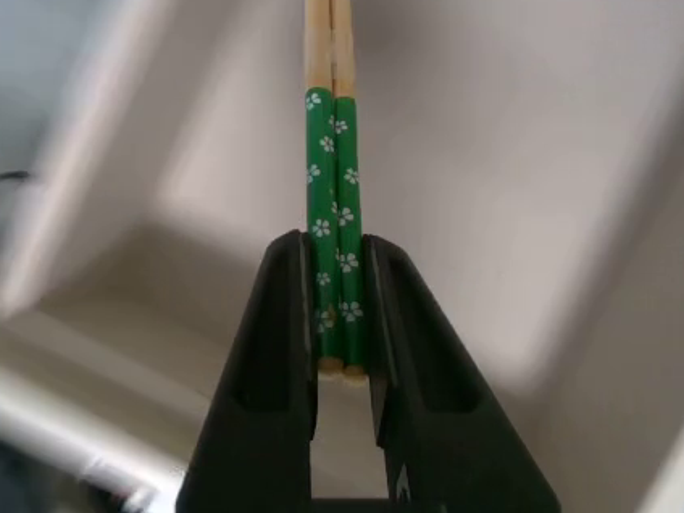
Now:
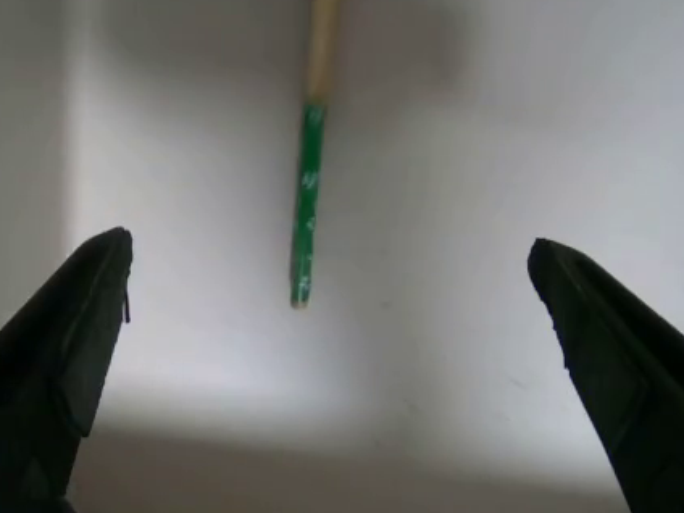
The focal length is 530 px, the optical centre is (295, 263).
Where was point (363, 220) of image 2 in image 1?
hidden
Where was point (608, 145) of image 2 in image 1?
[470, 150]
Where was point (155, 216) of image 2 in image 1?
[235, 117]
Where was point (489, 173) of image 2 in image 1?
[409, 147]
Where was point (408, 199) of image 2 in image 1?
[365, 150]
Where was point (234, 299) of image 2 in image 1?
[258, 178]
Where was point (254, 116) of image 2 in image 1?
[301, 82]
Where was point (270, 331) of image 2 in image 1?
[271, 204]
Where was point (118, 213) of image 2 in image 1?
[217, 108]
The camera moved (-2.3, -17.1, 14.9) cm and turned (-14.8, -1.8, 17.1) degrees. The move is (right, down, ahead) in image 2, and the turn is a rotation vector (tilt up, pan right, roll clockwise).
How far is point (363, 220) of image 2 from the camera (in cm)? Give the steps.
In image 1: hidden, so can't triangulate
Depth by eye ≈ 21.6 cm
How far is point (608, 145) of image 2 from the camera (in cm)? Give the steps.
In image 1: (470, 150)
Lens distortion: small
With the camera's turn undone = (470, 150) rotated by (14.8, 1.8, -17.1) degrees = (441, -63)
Shift in y = -63 - 145 = -208 px
Pixels from centre = -63 - 263 = -326 px
Depth = (focal length · move down - pixels from centre · move ahead) / shift = (530 · (-17.1) - (-326) · 14.9) / (-208) = (-9063 - (-4857.4)) / (-208) = -4205.6 / (-208) = 20.2 cm
